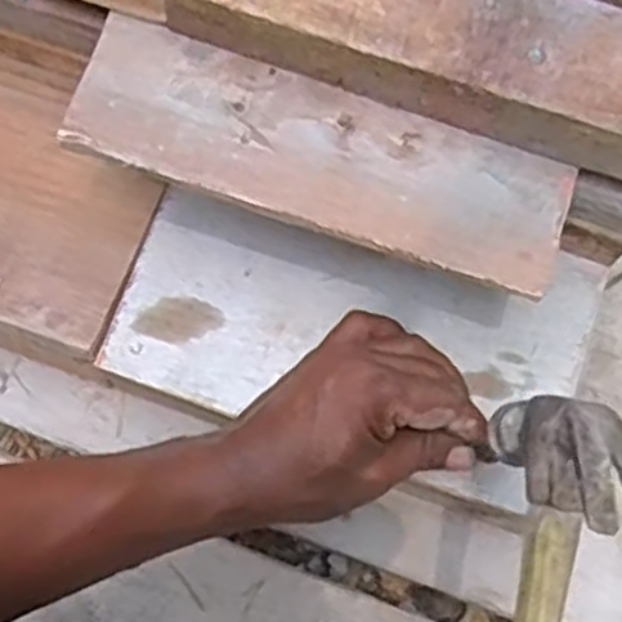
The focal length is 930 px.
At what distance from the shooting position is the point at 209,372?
1.580 feet

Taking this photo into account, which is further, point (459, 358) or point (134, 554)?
point (459, 358)

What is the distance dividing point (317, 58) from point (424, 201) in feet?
0.26

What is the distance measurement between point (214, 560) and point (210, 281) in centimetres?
15.9

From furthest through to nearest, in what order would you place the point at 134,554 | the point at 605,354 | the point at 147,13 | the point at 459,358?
1. the point at 605,354
2. the point at 459,358
3. the point at 147,13
4. the point at 134,554

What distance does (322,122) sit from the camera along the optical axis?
1.398ft

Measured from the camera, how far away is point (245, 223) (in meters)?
0.50

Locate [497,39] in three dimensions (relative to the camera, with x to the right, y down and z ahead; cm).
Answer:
(8.0, -11.6, 39.8)

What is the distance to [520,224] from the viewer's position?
0.41 meters

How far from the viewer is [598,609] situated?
0.51 meters

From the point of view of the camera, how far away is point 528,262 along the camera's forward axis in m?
0.41

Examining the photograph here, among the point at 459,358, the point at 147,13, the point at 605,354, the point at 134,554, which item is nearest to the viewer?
the point at 134,554

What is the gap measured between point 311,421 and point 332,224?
0.09 metres

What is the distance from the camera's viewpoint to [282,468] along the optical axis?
40.5 cm

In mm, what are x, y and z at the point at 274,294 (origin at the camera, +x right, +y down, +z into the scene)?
(-19, -9, 491)

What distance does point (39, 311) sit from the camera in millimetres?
485

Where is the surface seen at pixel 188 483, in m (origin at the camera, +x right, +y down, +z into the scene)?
(-0.051, 0.072, 0.391)

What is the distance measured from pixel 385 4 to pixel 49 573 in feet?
0.89

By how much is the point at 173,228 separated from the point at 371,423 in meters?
0.17

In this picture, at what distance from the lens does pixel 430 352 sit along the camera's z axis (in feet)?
1.50

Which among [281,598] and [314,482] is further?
[281,598]

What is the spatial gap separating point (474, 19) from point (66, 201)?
23.5 cm

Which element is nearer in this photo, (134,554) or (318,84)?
(134,554)
